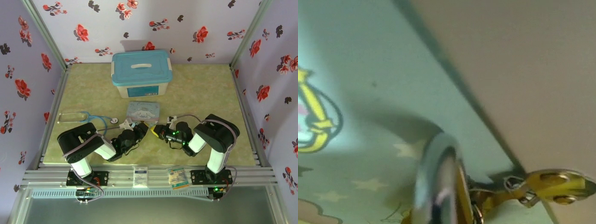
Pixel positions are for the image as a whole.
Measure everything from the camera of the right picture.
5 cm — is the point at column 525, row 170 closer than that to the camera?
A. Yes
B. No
B
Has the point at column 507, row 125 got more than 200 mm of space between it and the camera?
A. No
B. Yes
A
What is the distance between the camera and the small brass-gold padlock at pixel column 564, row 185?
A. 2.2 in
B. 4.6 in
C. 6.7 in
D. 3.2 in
D
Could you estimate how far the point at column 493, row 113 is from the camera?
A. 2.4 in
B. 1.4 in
A
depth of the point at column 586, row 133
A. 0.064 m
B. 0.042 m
A
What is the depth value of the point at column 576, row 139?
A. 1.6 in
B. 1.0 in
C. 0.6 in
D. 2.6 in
D
